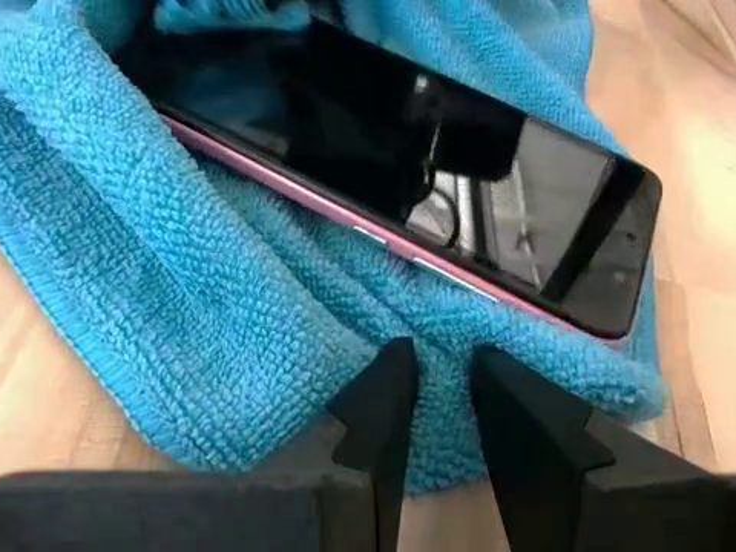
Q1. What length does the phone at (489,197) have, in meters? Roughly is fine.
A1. 0.15 meters.

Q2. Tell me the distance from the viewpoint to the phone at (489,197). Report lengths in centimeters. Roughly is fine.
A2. 13 centimeters.

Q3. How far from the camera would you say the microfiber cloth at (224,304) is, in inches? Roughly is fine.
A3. 4 inches.

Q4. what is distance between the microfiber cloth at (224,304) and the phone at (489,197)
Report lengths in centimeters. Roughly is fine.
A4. 7 centimeters.

